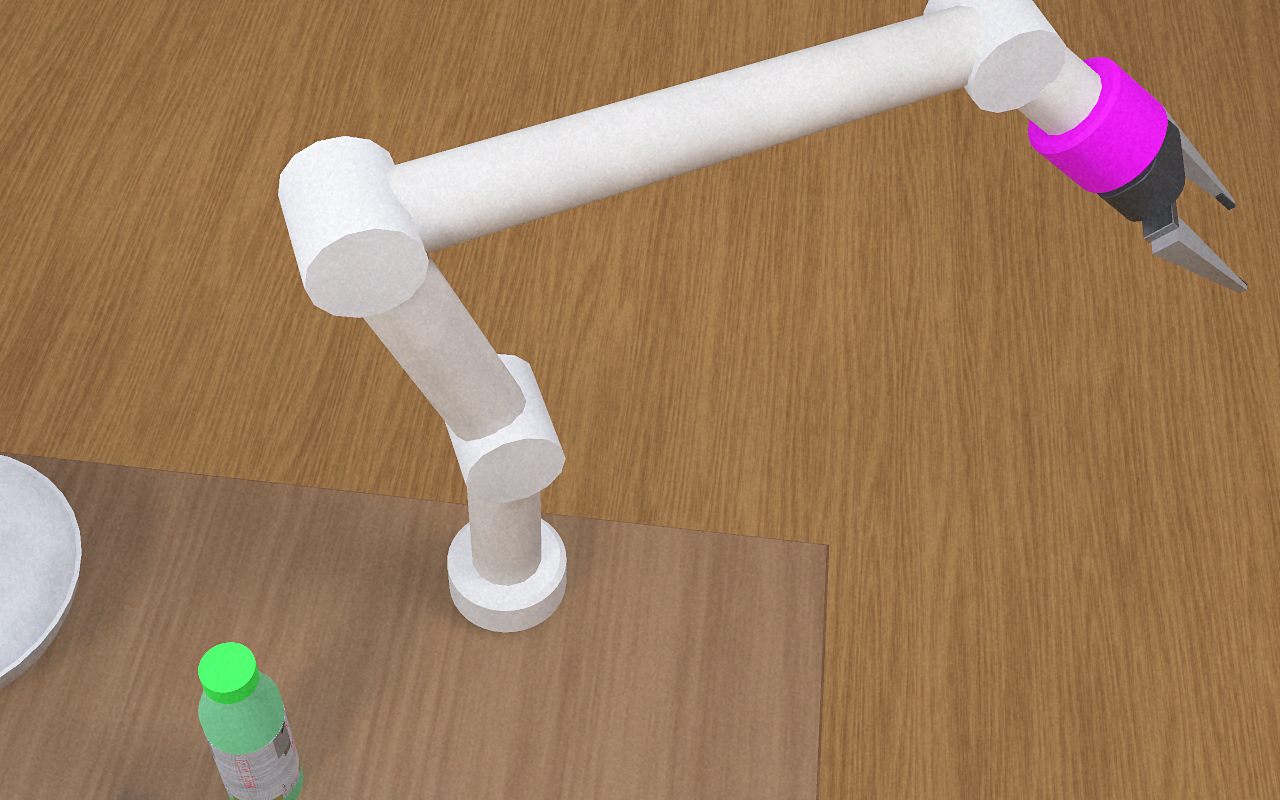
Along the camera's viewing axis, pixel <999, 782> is 1.85 metres out.
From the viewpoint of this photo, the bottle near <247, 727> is 0.87 metres away.
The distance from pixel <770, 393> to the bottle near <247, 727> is 1.39 metres.
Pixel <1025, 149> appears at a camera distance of 2.51 metres.
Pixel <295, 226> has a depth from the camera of 0.74 metres.
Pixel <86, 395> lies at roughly 2.14 metres from the camera.
